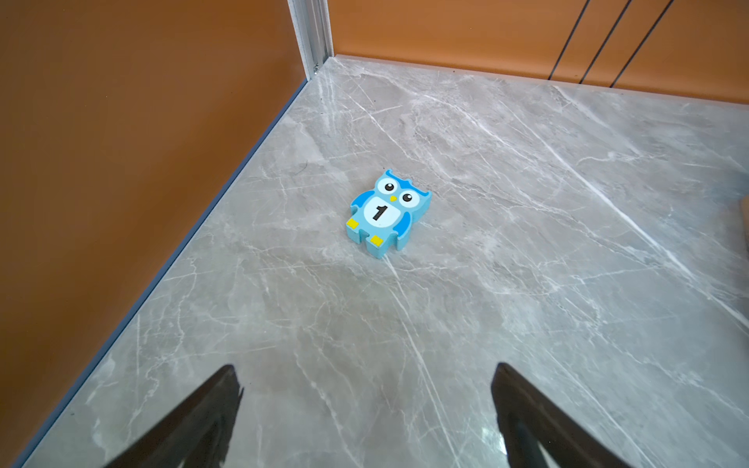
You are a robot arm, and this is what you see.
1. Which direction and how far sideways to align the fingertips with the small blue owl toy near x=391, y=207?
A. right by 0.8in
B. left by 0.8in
A
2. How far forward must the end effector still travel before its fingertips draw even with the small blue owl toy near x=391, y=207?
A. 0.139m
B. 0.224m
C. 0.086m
A
